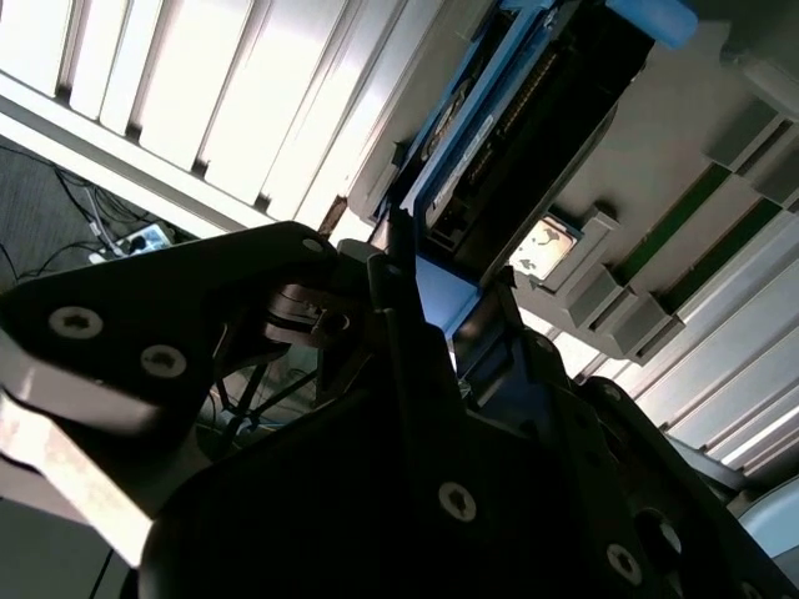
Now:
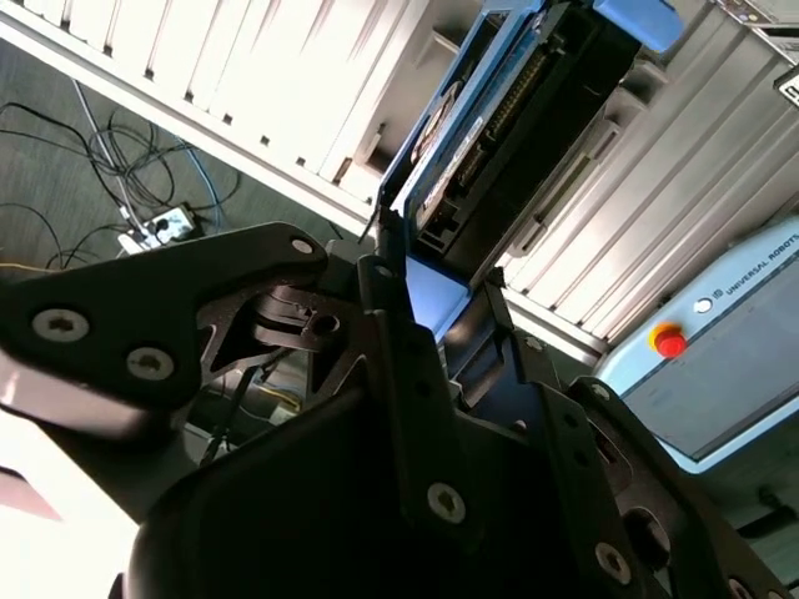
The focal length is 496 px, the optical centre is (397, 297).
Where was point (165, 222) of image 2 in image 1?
[141, 240]
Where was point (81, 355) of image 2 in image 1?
on the gripper
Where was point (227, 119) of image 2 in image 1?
[134, 133]
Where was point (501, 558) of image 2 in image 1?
on the gripper
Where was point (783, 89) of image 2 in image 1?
out of view
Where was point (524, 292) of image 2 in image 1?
hidden
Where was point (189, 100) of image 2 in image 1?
[64, 101]
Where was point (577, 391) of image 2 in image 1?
on the gripper
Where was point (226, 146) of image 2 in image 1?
[136, 179]
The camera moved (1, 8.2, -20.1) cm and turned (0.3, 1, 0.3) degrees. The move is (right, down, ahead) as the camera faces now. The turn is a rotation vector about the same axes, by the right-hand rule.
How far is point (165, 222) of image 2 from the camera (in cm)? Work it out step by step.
Match in image 1: (141, 240)
Lens distortion: small
Without the rotation = (141, 240) rotated by (-0.3, -1, -0.3) degrees = (130, 243)
Disparity in x = 130 − 165 = -35 px
Pixels from centre = 130 − 397 = -267 px
Depth = (focal length × move right − pixels from centre × move ahead) ÷ disparity = (496 × 1 − (-267) × (-20.1)) ÷ (-35) = (496 − 5366.7) ÷ (-35) = -4870.7 ÷ (-35) = 139.2 cm
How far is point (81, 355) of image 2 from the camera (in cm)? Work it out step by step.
Match in image 1: it moves with the camera, so can't triangulate
Depth ≈ 6.4 cm
